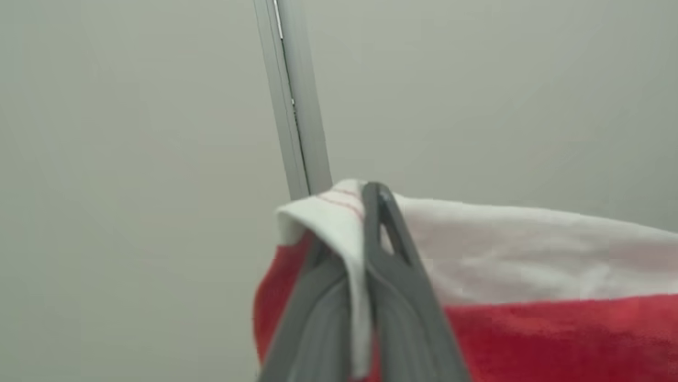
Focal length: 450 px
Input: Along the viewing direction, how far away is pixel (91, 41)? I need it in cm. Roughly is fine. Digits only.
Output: 57
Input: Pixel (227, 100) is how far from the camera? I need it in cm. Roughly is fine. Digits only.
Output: 64
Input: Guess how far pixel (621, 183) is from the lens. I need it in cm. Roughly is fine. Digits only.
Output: 92
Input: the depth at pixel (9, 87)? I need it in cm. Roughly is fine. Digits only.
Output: 55
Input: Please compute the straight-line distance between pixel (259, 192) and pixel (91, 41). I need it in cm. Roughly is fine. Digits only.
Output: 29
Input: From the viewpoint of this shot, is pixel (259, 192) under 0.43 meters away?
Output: Nope.
